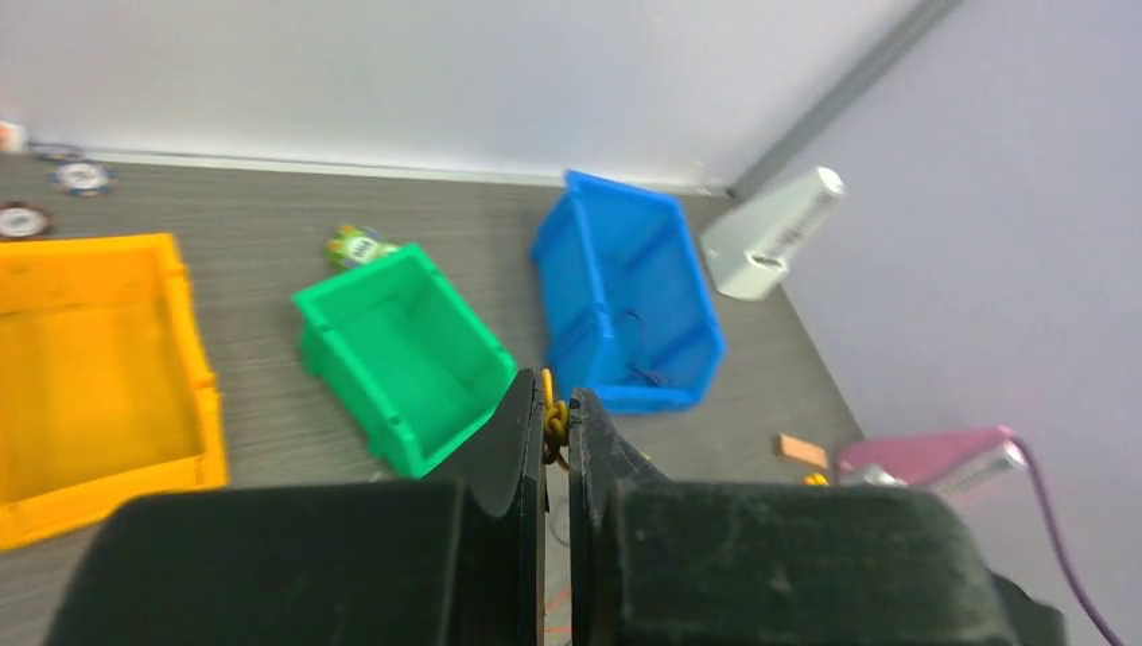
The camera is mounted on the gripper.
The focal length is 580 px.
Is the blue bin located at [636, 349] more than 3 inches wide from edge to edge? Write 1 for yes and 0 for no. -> 1
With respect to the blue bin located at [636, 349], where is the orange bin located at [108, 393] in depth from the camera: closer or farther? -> closer
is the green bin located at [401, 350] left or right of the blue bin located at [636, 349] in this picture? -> left
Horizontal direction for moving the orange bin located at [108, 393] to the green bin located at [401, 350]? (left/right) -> right
